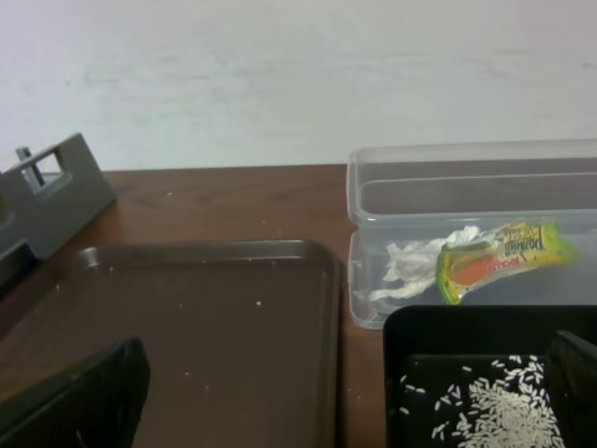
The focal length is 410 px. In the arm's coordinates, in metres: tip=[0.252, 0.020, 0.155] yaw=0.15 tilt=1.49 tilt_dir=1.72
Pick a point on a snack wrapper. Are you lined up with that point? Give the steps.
Snack wrapper: at (522, 247)
Spot straight below the gripper: below the picture
Error right in the picture ≈ 0.132 m
Error up in the picture ≈ 0.192 m
Picture right, in the arm's axes = (cos(yaw), sin(yaw)) = (cos(0.15), sin(0.15)) = (0.989, 0.149)
Picture up, in the arm's axes = (-sin(yaw), cos(yaw)) = (-0.149, 0.989)
Move = error right × picture right + error up × picture up = 0.132 × (0.989, 0.149) + 0.192 × (-0.149, 0.989) = (0.102, 0.210) m
Target = tip + move = (0.252, 0.020) + (0.102, 0.210) = (0.354, 0.230) m
Length of the move = √(0.102² + 0.210²) = 0.233 m
Lined up (within 0.02 m)? 0.233 ≥ 0.02, so no
